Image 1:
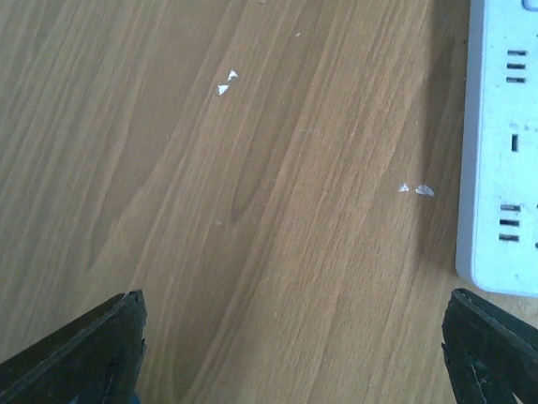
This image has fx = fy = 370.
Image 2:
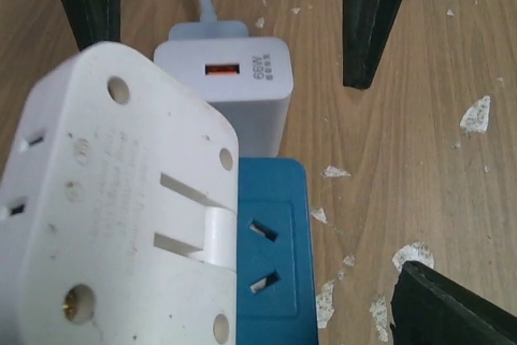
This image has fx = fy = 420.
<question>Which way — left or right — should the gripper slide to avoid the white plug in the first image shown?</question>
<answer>Left.</answer>
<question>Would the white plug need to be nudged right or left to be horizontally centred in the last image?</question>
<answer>Right.</answer>
